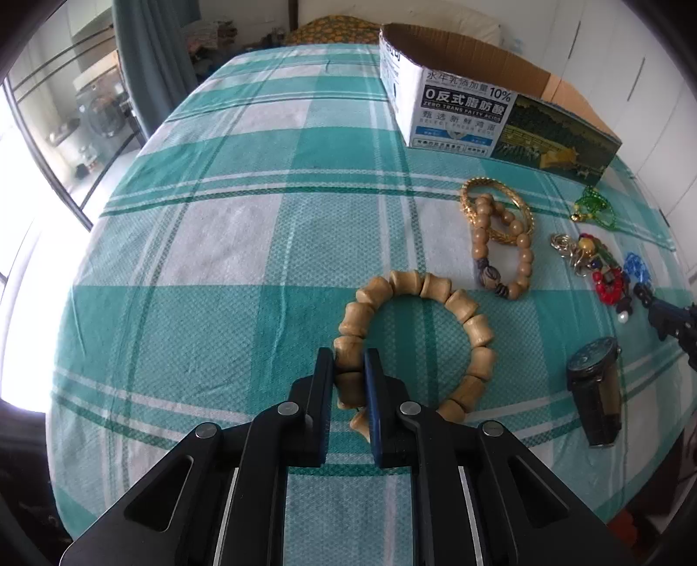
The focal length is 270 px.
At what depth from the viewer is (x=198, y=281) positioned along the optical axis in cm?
14.7

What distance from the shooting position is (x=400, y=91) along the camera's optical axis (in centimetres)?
19.1

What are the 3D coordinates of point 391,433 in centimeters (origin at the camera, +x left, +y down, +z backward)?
(-1.4, 4.4, -7.2)

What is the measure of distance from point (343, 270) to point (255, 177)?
4.30 inches

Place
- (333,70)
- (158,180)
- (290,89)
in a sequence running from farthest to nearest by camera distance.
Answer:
1. (333,70)
2. (290,89)
3. (158,180)

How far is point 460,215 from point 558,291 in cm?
9.3

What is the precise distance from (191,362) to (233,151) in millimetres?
188

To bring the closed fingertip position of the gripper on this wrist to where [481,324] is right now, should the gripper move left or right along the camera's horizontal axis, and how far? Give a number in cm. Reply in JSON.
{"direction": "right", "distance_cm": 7.1}

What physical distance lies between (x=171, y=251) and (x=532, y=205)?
0.29m

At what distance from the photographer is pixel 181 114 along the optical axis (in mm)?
265

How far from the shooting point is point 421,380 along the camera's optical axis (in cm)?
12.4

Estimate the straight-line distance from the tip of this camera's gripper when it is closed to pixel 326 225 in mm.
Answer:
84

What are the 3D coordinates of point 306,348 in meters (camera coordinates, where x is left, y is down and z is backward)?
(0.020, 0.030, -0.131)

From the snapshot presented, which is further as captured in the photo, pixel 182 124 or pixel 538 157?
pixel 182 124

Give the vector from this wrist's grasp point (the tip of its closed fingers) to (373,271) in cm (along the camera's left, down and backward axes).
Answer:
(-1.6, -4.4, -2.2)

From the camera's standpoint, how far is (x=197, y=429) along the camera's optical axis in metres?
0.06

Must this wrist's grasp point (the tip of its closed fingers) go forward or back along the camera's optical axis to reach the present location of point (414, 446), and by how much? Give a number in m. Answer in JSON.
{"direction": "back", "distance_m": 0.064}

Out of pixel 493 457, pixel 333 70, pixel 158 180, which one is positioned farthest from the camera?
pixel 333 70

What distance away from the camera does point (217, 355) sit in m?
0.13

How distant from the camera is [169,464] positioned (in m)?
0.05

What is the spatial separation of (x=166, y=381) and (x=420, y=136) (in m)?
0.26

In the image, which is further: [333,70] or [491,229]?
[333,70]

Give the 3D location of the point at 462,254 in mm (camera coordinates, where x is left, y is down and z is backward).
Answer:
(-75, -21, -160)

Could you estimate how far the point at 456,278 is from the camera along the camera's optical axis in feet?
0.50

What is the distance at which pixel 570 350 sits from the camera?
0.13 metres

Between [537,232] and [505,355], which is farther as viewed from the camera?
[537,232]

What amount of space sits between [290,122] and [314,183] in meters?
0.11
